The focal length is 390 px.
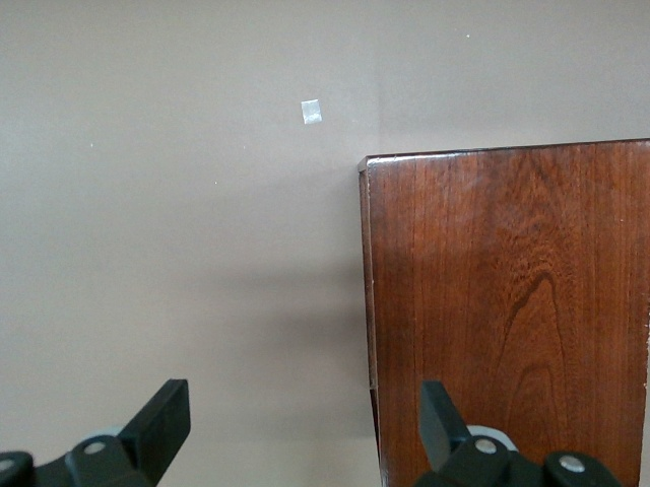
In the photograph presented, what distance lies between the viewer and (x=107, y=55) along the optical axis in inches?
20.77

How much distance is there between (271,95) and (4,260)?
0.466m

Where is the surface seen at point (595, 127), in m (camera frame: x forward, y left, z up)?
(0.529, -0.363, 0.164)

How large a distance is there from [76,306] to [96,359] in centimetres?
8.8

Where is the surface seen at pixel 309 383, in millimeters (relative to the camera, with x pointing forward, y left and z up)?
(602, 29, -207)

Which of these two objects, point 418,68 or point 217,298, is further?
point 217,298

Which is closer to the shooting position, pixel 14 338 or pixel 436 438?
pixel 436 438

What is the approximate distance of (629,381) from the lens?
37.3cm

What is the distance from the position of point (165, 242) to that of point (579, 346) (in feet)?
1.721

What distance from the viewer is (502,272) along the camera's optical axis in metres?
0.356

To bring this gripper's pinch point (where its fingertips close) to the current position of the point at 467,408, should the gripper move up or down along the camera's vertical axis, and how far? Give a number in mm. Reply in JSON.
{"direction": "down", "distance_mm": 94}

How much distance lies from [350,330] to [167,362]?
0.941ft

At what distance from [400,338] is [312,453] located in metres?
0.362

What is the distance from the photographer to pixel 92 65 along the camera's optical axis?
20.87 inches

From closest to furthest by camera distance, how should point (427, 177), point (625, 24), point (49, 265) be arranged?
point (427, 177)
point (625, 24)
point (49, 265)

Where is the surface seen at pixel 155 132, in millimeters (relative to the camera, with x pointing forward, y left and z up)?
(544, 239, 161)

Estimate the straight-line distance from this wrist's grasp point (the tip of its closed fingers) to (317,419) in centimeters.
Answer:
49.3

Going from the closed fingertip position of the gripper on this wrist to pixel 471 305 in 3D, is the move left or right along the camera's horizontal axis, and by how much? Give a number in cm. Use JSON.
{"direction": "right", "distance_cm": 14.3}

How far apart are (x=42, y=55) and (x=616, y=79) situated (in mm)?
772

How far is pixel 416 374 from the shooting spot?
0.374m

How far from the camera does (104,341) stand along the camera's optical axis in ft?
1.964

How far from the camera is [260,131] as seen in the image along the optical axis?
0.541 meters

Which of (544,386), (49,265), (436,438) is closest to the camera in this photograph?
(436,438)

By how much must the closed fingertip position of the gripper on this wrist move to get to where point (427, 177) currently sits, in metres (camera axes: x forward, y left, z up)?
(0.179, -0.096, 0.124)

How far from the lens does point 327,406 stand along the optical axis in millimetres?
608

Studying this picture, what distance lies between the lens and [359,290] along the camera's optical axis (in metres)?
0.575

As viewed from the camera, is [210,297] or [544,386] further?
[210,297]
